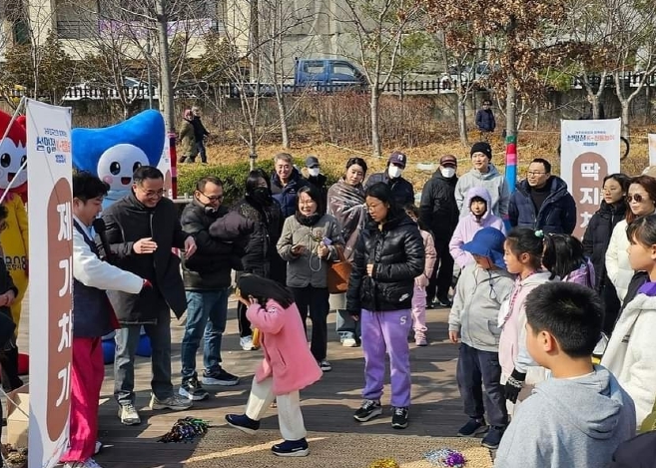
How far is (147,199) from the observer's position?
5.65 metres

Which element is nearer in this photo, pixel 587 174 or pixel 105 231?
pixel 105 231

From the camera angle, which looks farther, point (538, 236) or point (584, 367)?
point (538, 236)

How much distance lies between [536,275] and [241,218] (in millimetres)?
2573

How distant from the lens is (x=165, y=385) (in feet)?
19.7

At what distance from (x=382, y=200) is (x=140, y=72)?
19.9 m

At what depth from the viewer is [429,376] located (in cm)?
699

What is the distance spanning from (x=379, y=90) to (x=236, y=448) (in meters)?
17.3

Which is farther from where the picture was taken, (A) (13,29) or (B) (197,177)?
(A) (13,29)

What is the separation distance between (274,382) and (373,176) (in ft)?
12.7

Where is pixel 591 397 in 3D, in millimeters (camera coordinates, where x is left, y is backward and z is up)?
(-855, -2646, -531)

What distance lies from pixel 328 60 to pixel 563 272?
2088 cm

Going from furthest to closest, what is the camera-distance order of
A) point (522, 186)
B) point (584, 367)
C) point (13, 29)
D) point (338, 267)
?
point (13, 29) → point (522, 186) → point (338, 267) → point (584, 367)

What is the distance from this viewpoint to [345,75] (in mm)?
24875

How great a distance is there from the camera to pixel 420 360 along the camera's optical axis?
7447mm

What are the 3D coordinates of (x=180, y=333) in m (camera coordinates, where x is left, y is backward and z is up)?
(1.52, -8.43, -1.03)

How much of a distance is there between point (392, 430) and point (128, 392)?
1.88 meters

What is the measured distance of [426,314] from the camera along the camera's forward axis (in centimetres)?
910

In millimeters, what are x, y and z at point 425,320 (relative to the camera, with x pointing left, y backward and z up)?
(-1044, -8710, -927)

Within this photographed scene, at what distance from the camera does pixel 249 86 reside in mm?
22801

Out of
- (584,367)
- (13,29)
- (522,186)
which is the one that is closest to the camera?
(584,367)

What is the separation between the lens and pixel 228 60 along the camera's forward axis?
727 inches

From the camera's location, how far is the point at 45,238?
12.8 feet
